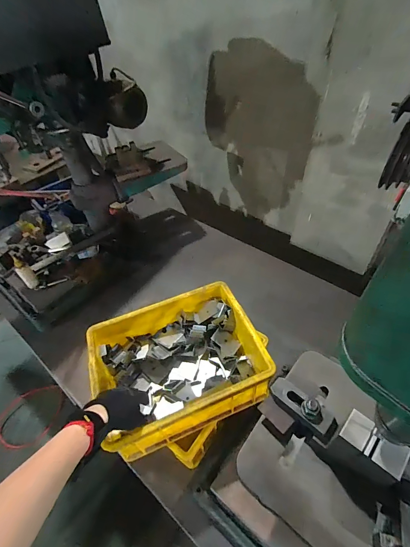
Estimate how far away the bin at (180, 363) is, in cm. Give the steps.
Edges: (88, 371), (275, 371)
True size ≈ 40.7 cm
Apparent size = 275 - 88 = 187 px
Focal length ≈ 290 px
Distance from the camera = focal length * true size / apparent size = 290 * 40.7 / 187 = 63.1 cm
